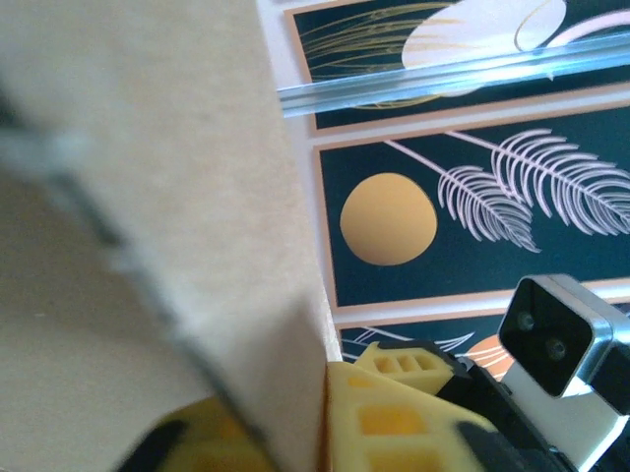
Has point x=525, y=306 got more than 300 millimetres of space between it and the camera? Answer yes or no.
No.

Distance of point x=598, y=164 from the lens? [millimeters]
693 millimetres.

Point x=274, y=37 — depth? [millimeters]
579 millimetres.

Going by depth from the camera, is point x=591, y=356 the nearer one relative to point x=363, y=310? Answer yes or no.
Yes.

